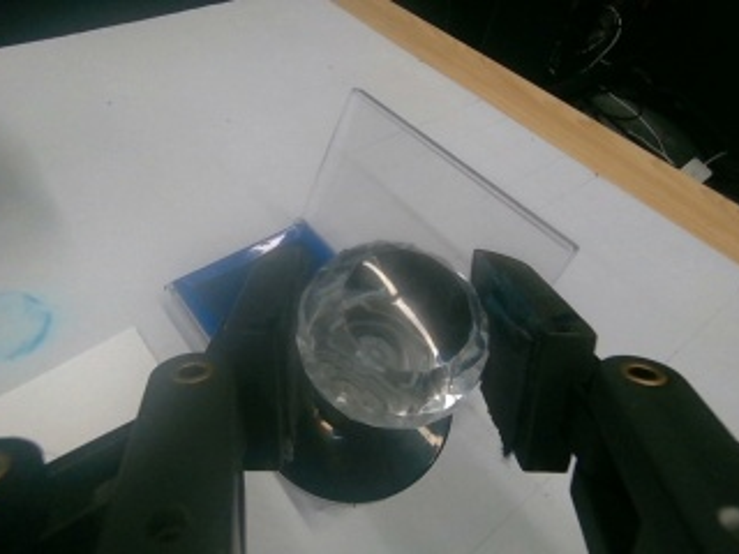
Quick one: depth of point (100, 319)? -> approximately 256 mm
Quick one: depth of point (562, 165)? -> approximately 390 mm
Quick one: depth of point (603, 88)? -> approximately 1844 mm
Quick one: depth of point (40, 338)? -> approximately 245 mm
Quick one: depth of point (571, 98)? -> approximately 1786 mm
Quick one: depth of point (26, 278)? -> approximately 268 mm
